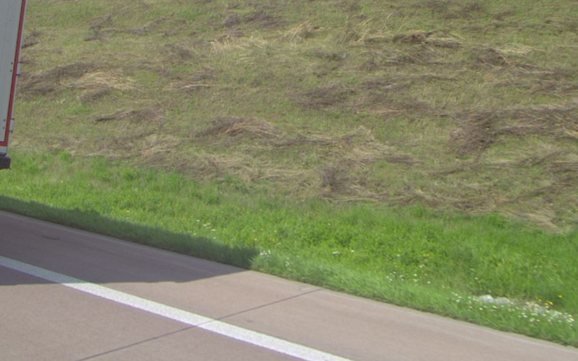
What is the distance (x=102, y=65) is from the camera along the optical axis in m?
22.3

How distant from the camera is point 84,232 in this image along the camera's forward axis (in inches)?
383

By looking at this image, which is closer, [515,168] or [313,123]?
[515,168]

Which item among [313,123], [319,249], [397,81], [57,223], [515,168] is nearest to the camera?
[57,223]

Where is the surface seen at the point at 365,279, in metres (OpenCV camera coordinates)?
(0.96, 1.22, 8.31)

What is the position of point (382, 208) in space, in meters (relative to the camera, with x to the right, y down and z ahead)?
(1.87, 0.53, 13.12)

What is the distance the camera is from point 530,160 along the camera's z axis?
1377cm

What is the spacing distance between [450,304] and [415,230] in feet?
15.3

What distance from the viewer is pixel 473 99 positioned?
16425 mm

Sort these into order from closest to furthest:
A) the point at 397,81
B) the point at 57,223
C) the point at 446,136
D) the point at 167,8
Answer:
the point at 57,223
the point at 446,136
the point at 397,81
the point at 167,8

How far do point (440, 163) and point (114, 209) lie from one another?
23.4 feet

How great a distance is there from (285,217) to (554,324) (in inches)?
250

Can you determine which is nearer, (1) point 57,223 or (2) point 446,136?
(1) point 57,223

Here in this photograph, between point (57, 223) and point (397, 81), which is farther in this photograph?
point (397, 81)

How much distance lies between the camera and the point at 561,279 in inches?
400

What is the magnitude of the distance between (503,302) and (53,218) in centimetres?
704

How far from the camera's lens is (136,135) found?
17.2 metres

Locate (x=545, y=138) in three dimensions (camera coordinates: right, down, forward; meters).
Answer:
(5.55, -0.90, 14.43)

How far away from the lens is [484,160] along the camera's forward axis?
46.0 feet

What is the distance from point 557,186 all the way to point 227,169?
23.4ft

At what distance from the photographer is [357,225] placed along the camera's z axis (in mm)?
12676

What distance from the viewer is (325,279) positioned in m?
8.31

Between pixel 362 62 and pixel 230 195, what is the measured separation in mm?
7184
